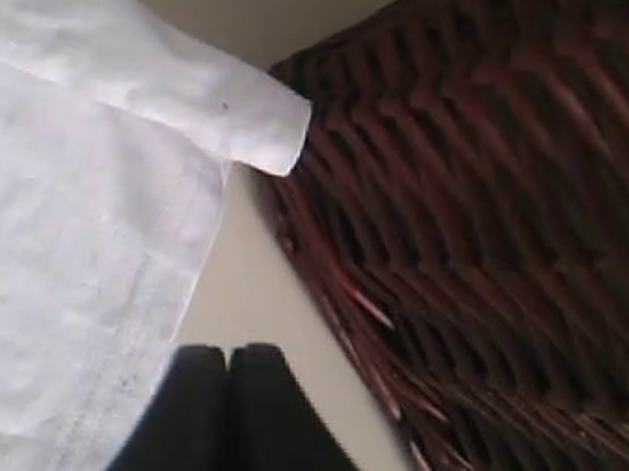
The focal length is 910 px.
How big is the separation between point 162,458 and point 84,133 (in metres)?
0.218

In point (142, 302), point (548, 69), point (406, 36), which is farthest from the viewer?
point (142, 302)

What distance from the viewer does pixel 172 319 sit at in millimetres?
304

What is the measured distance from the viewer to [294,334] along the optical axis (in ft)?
1.081

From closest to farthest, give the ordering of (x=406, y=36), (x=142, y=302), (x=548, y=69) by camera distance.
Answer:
(x=548, y=69) < (x=406, y=36) < (x=142, y=302)

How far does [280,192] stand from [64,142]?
0.235 ft

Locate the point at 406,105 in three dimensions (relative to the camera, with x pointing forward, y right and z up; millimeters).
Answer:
(232, 23, 33)

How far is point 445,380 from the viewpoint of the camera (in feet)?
0.907

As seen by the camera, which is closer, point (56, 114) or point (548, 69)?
point (548, 69)

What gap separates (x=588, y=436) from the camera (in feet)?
0.777

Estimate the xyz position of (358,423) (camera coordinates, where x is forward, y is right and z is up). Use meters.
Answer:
(0.343, 0.015, -0.067)

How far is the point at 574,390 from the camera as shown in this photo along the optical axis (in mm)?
229

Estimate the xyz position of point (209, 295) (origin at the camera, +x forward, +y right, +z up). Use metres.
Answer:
(0.311, -0.036, -0.020)

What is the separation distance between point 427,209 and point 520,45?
5.3 cm

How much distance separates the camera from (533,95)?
191 millimetres

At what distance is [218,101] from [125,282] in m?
0.068

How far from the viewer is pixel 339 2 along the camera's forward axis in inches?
13.72

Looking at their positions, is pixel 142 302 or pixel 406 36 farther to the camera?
pixel 142 302

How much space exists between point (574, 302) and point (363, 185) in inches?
2.66

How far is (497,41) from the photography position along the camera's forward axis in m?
0.202

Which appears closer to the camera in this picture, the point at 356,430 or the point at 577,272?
the point at 577,272

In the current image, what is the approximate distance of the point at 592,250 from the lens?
0.638 ft
